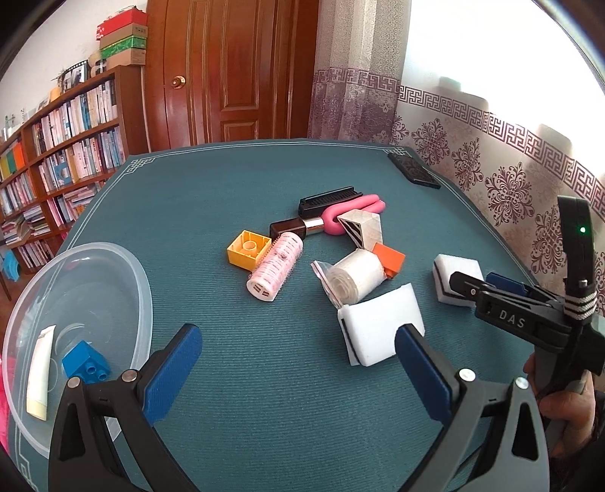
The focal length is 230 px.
Query: Along the camera's depth axis, how much farther is the brown bottle @ (291,227) than the orange brick @ (390,259)? Tell me briefly.
Result: 3.9 centimetres.
Query: Is the pink foam curler @ (331,220) or the white sponge @ (378,326) the nearer one? Answer in a sentence.
Result: The white sponge is the nearer one.
Query: How far from the pink foam curler @ (331,220) is the pink hair roller @ (276,267)? Answer in a sentence.
Result: I'd say 10.0 centimetres.
Query: Which would the camera see as farther away: the bandage roll @ (356,280) or point (175,202)? Answer in a sentence.
Result: Point (175,202) is further.
Query: Find the depth of point (407,365). Tell me briefly.
Result: Somewhere near 8.8 centimetres.
